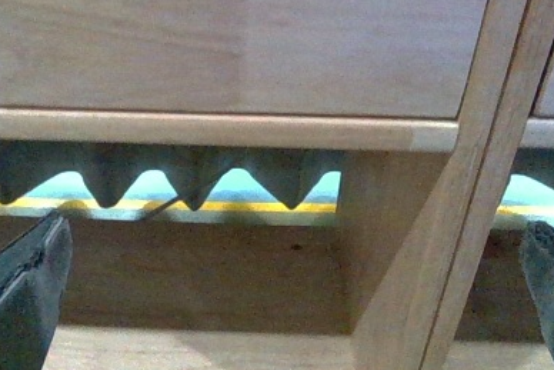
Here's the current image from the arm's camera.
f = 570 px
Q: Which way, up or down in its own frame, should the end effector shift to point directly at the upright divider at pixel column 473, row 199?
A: Down
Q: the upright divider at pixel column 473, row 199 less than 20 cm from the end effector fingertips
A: No
